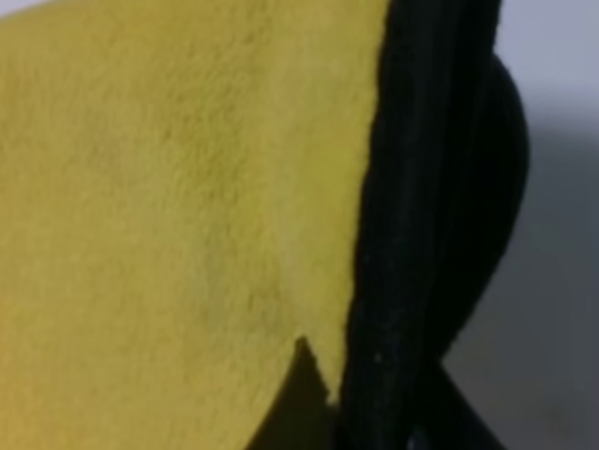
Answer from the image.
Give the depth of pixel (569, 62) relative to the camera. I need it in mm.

Somewhere near 179 millimetres.

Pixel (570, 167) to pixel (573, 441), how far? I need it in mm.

~58 millimetres

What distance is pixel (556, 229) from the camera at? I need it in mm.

Roughly 173 millimetres.

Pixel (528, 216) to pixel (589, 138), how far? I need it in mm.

I'd say 22 millimetres.

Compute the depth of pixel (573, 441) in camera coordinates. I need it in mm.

165 millimetres from the camera.

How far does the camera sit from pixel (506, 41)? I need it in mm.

183 millimetres or so.

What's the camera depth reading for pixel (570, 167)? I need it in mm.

That's 175 millimetres.

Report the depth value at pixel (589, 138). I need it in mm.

About 175 millimetres from the camera.

